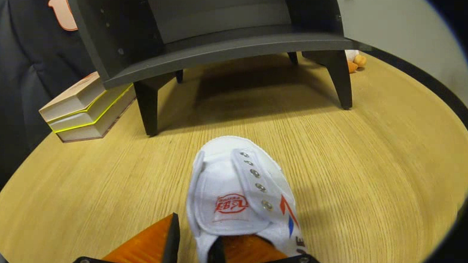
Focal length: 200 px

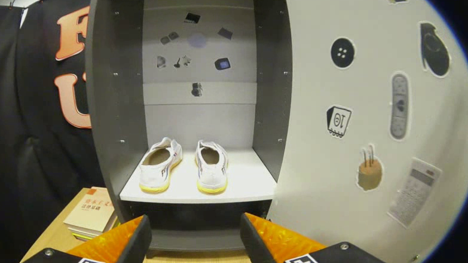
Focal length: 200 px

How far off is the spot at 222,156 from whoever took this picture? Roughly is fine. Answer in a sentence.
It's about 42 cm away.
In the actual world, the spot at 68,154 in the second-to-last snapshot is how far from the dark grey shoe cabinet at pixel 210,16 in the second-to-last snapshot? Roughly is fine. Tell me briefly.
Somewhere around 48 cm.
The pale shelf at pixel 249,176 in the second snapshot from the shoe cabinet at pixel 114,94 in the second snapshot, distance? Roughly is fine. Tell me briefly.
About 36 cm, straight-line.
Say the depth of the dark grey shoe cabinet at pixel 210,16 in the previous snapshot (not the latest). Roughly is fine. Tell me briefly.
39 cm from the camera.
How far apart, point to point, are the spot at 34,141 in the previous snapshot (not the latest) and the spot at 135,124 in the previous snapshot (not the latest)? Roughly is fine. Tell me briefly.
~71 cm
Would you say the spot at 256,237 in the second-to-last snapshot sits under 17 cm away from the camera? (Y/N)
Y
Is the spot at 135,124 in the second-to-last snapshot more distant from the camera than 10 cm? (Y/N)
Y
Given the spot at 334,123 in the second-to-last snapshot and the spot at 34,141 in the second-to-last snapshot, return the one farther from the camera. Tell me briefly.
The spot at 34,141 in the second-to-last snapshot.
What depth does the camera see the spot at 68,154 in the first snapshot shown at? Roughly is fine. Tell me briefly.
Around 29 cm.
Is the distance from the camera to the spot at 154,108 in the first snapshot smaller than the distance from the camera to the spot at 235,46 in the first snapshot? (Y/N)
N
